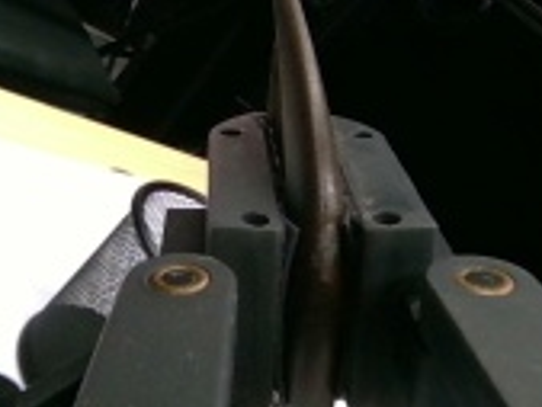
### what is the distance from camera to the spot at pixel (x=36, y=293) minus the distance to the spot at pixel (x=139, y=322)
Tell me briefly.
The gap is 0.30 m.

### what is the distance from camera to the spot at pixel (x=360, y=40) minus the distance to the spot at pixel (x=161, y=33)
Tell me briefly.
The gap is 0.26 m.

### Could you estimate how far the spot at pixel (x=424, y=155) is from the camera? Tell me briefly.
It's about 1.43 m away.

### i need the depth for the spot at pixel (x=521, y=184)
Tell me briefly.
Roughly 1.31 m.

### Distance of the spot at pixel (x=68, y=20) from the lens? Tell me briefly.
Around 1.30 m.

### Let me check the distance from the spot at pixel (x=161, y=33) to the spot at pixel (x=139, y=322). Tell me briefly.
Estimated: 1.28 m.

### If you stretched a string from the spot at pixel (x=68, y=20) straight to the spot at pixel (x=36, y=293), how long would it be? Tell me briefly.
Close to 1.04 m.

